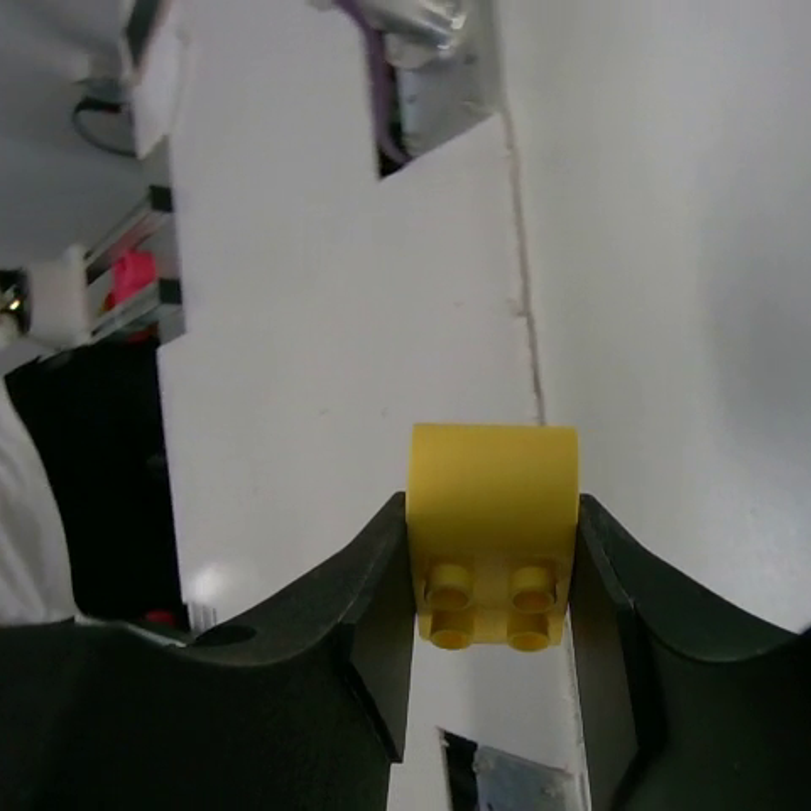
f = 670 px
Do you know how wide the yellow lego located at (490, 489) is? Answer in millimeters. Approx. 30 millimeters.
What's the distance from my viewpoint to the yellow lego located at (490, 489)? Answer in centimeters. Approx. 12 centimeters.
